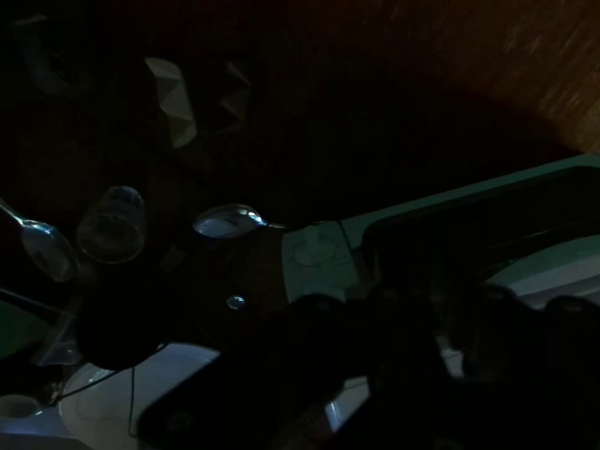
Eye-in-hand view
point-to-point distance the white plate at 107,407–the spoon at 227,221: 11.9 inches
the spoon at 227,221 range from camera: 17.7 inches
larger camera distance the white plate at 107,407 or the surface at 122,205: The white plate at 107,407
